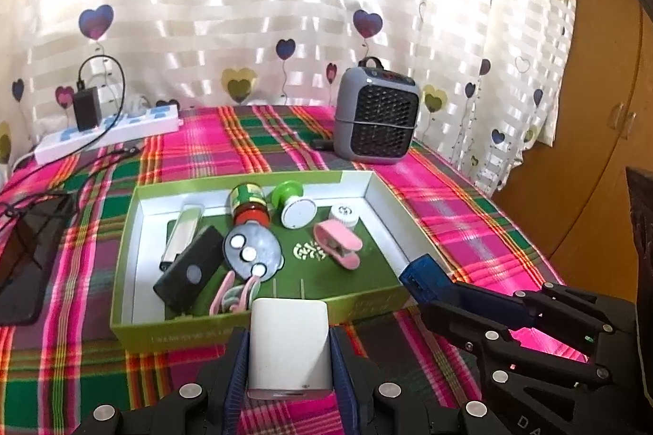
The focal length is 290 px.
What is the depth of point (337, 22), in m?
0.43
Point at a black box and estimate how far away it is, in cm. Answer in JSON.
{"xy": [187, 276], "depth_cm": 18.7}
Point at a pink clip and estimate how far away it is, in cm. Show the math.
Location: (337, 243)
Edge pixels: (317, 223), (360, 261)
Size in pixels = sqrt((360 - 317)**2 + (261 - 223)**2) = 57 px
True size ~ 4.7 cm
Distance from the camera = focal length * true size / size in pixels = 290 * 4.7 / 57 = 23.9 cm
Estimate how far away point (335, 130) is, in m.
0.35
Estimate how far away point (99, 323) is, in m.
0.18
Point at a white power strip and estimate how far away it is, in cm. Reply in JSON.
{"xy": [136, 126], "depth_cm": 37.0}
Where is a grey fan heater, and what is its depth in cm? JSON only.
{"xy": [375, 115], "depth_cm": 32.0}
